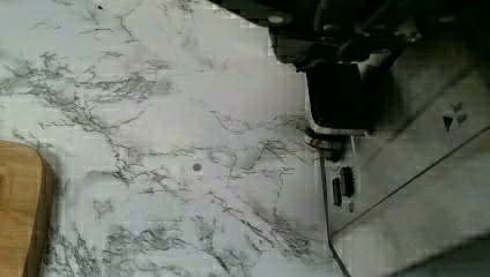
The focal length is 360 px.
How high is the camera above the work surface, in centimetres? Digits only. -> 23.0
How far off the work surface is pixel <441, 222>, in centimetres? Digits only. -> 11.7
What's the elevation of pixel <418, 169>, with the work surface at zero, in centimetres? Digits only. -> 12.0
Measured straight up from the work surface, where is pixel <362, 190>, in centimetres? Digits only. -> 7.5
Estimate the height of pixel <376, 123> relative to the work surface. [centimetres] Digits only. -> 10.0
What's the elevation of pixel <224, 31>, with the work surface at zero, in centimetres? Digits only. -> 0.0
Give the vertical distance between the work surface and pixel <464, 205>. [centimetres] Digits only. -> 13.0
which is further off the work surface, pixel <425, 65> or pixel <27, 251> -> pixel <425, 65>
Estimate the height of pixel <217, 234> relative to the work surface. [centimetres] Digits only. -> 0.0
